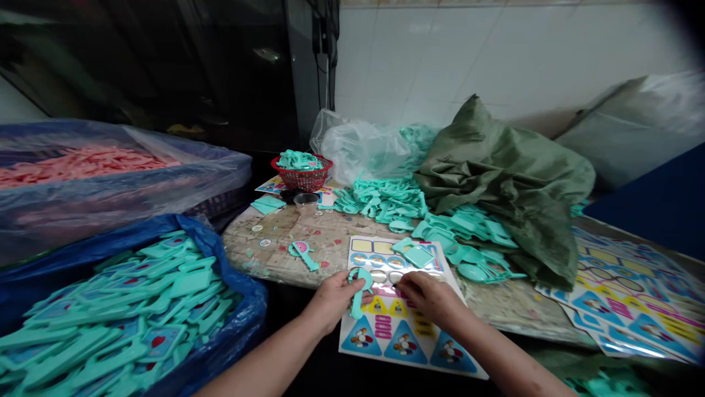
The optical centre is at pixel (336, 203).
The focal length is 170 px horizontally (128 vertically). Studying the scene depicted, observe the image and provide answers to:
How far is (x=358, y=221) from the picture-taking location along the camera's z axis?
0.484m

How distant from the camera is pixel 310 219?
485 millimetres

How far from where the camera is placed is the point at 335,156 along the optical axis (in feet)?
1.684

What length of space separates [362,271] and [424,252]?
163mm

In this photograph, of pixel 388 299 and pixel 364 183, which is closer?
pixel 388 299

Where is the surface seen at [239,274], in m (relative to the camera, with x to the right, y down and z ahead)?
(-0.176, 0.170, 0.312)

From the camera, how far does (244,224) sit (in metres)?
0.456

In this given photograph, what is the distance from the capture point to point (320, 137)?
609 millimetres

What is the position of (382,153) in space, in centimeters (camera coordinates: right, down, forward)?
(16.5, -23.4, 61.7)

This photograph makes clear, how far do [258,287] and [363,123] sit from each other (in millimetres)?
623

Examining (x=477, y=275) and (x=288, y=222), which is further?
(x=288, y=222)

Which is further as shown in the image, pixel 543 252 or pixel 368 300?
pixel 543 252

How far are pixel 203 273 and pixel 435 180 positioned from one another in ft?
2.065

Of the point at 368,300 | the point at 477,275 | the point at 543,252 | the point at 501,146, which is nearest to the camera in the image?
the point at 368,300

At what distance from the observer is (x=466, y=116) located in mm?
693

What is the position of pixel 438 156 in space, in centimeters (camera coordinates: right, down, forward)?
(37.3, -22.7, 63.1)

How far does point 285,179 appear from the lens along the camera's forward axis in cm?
54.0

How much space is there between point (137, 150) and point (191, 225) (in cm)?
78.1

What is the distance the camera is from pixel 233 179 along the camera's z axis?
612 mm

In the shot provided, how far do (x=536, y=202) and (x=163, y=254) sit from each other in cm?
101.3

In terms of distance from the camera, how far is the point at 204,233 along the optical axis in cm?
38.4

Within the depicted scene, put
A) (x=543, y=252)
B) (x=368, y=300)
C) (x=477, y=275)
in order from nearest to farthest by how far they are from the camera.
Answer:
(x=368, y=300)
(x=477, y=275)
(x=543, y=252)

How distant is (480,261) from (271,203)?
555 mm
